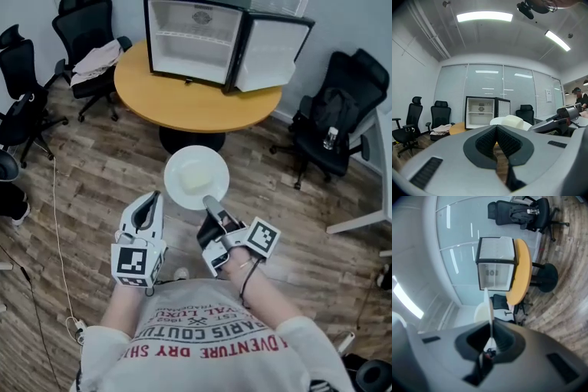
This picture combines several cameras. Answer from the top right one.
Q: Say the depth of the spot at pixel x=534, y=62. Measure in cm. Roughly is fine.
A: 165 centimetres
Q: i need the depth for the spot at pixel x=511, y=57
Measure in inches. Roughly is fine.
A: 65 inches
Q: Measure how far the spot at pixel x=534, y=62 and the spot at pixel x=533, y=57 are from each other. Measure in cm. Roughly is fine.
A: 24 centimetres
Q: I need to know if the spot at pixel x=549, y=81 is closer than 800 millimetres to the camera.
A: no
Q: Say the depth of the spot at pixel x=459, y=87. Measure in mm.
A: 1481 millimetres
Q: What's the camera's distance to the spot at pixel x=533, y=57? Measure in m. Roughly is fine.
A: 1.67 metres
